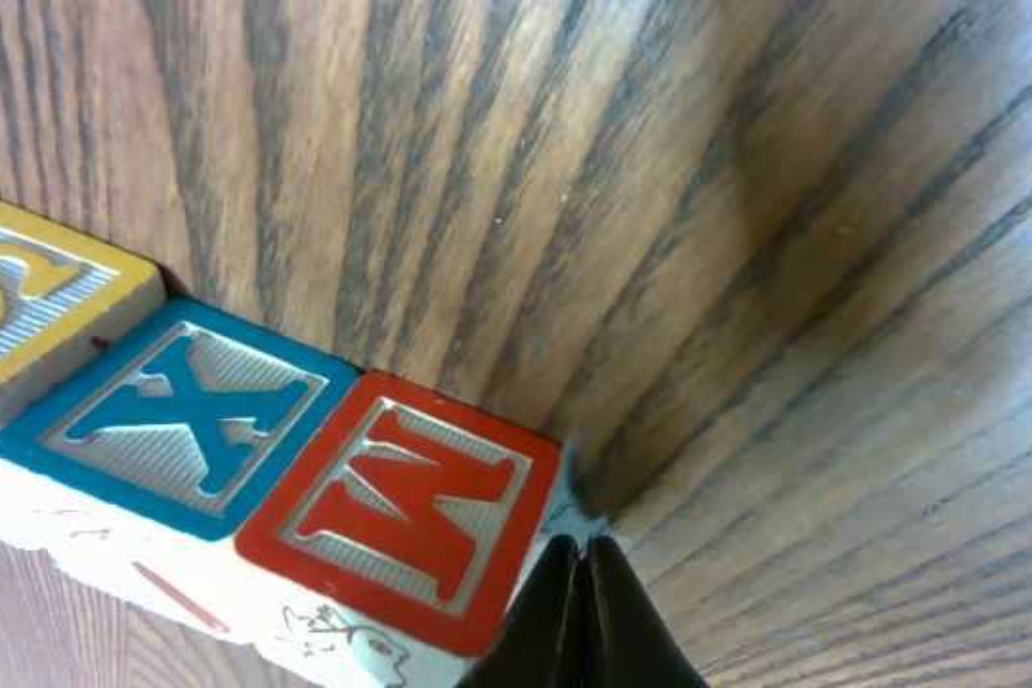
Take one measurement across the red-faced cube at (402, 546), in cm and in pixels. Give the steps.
True span ≈ 3.1 cm
Opposite edges: (271, 493), (512, 591)
Apparent span = √((512 - 271)² + (591 - 493)²) = 260 px
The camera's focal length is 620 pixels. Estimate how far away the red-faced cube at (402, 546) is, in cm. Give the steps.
Depth = focal length × true span / apparent span = 620 × 3.1 / 260 = 7.4 cm
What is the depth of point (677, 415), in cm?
7.6
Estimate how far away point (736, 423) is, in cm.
7.4
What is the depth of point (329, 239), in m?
0.073
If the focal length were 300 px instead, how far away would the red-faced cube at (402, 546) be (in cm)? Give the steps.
Depth = focal length × true span / apparent span = 300 × 3.1 / 260 = 3.6 cm
